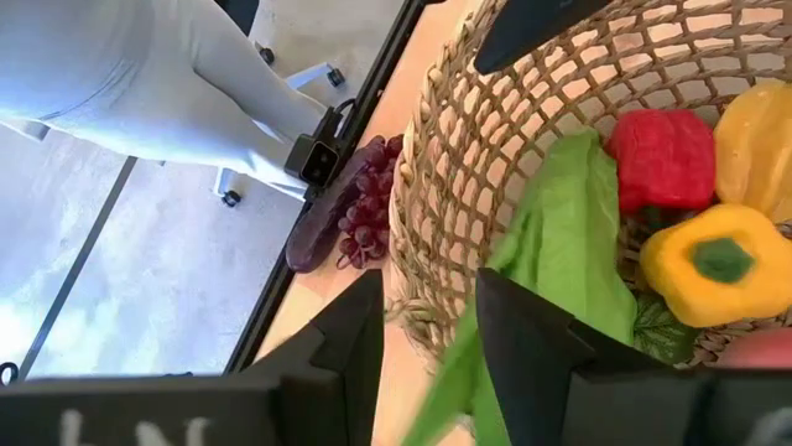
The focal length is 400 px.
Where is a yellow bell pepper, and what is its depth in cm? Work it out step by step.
Pixel: (717, 263)
Edge pixels: (708, 210), (726, 322)
Size in pixels = √((726 - 708)² + (322 - 210)²) = 113 px
Real size ≈ 7.0 cm
Depth = focal length × real size / size in pixels = 400 × 7.0 / 113 = 24.8 cm
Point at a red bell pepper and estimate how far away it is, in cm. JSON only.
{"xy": [665, 159], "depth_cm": 26.5}
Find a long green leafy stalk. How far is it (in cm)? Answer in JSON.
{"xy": [563, 242], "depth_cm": 20.6}
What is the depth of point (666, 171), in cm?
26.3
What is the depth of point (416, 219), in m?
0.230
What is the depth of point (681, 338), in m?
0.269
